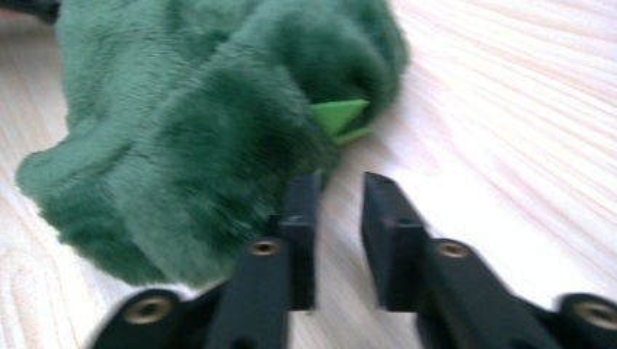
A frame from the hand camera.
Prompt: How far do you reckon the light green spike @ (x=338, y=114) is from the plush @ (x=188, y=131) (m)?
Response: 0.052

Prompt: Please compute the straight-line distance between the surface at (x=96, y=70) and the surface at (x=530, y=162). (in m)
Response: 0.179

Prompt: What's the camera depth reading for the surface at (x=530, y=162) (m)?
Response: 0.135

